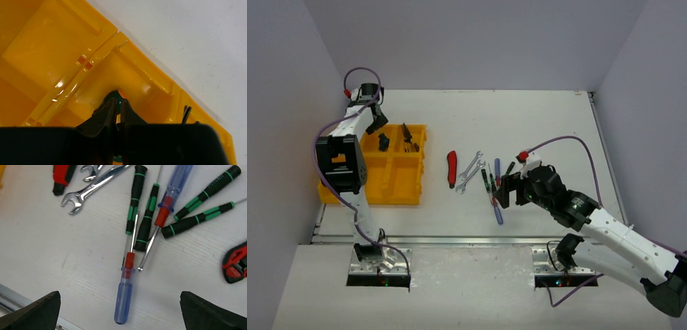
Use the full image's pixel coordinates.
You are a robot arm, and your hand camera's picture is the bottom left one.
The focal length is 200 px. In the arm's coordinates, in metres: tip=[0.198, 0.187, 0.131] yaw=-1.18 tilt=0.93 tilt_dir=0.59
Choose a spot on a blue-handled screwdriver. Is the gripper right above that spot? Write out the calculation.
Blue-handled screwdriver: pixel (124, 295)
Where the gripper would land: (146, 288)
Offset right in the image ≈ -0.030 m
Offset up in the image ≈ -0.009 m
Image right, in the arm's axes = (cos(yaw), sin(yaw)) = (cos(-1.18), sin(-1.18)) = (0.381, -0.925)
Image up, in the arm's axes = (-sin(yaw), cos(yaw)) = (0.925, 0.381)
Move = offset right × image right + offset up × image up = -0.030 × (0.381, -0.925) + (-0.009) × (0.925, 0.381) = (-0.020, 0.024) m
Target = tip + move = (0.198, 0.187) + (-0.020, 0.024) = (0.178, 0.211) m
Length of the move = √((-0.020)² + 0.024²) = 0.031 m
Lined up (within 0.02 m)? 0.031 ≥ 0.02, so no
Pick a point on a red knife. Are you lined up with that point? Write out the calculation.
Red knife: pixel (66, 165)
Where the gripper would land: (146, 288)
Offset right in the image ≈ -0.117 m
Offset up in the image ≈ 0.190 m
Image right, in the arm's axes = (cos(yaw), sin(yaw)) = (cos(-1.18), sin(-1.18)) = (0.381, -0.925)
Image up, in the arm's axes = (-sin(yaw), cos(yaw)) = (0.925, 0.381)
Move = offset right × image right + offset up × image up = -0.117 × (0.381, -0.925) + 0.190 × (0.925, 0.381) = (0.131, 0.181) m
Target = tip + move = (0.198, 0.187) + (0.131, 0.181) = (0.329, 0.368) m
Length of the move = √(0.131² + 0.181²) = 0.223 m
Lined up (within 0.02 m)? 0.223 ≥ 0.02, so no
